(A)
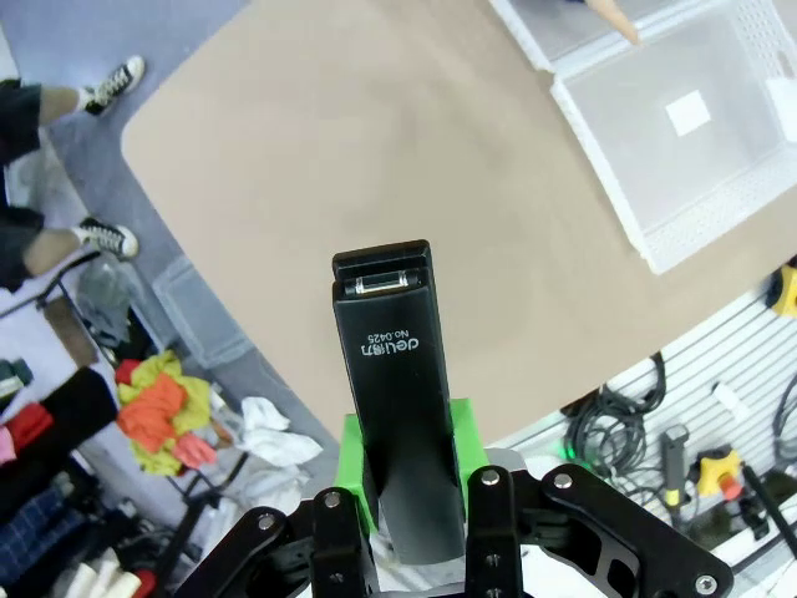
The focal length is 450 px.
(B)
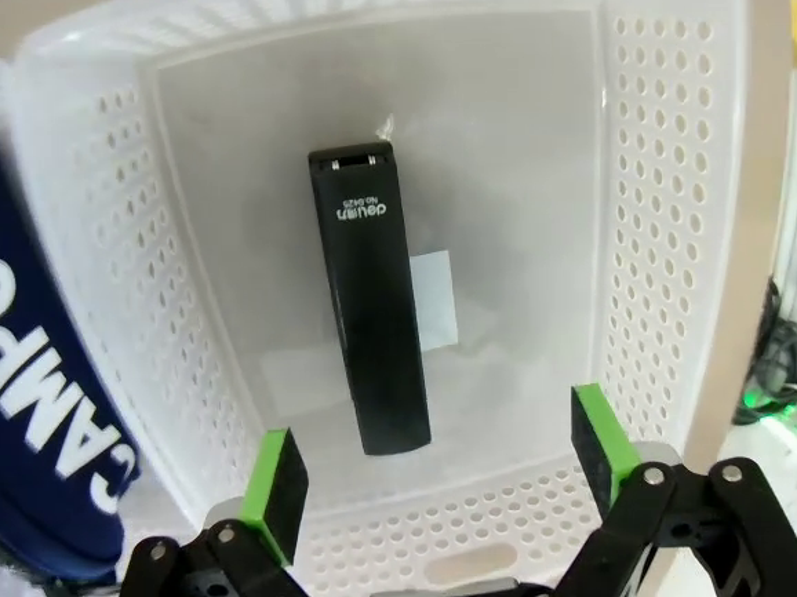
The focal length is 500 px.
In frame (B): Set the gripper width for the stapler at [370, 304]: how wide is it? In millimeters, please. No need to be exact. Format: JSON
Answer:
{"result_mm": 31}
